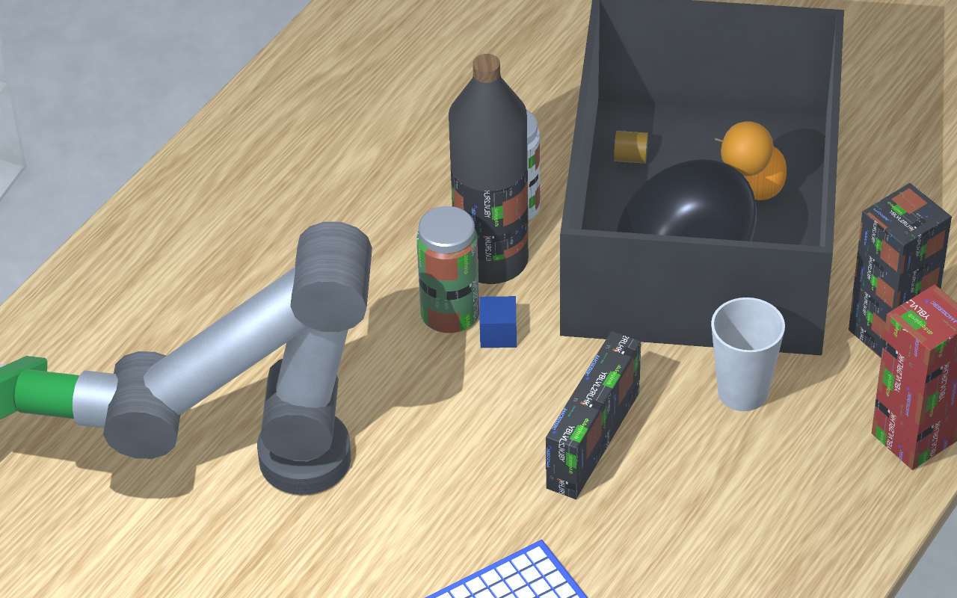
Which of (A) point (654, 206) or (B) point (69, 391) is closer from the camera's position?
(B) point (69, 391)

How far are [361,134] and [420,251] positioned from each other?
350mm

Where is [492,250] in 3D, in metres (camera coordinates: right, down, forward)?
(0.016, -0.057, 3.234)

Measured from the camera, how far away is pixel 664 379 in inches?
124.92

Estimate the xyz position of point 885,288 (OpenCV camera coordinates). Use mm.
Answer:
(452, -12, 3107)

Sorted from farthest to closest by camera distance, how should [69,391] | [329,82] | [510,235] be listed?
[329,82] > [510,235] > [69,391]

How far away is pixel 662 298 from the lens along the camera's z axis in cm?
315.3

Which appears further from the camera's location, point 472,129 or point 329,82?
point 329,82

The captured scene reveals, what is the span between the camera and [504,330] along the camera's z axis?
10.461 ft

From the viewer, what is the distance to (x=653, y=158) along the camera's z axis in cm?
340.8

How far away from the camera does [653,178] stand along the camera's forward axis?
3.297 meters

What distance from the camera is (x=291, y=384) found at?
297.2cm

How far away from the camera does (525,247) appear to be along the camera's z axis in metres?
3.269

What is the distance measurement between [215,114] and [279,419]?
620 mm

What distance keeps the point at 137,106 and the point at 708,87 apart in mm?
1234

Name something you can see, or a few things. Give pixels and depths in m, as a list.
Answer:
- cylinder (630, 146): 3.377 m
- cup (746, 350): 3.047 m

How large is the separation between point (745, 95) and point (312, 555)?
0.846 meters

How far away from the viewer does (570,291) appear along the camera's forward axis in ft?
10.378
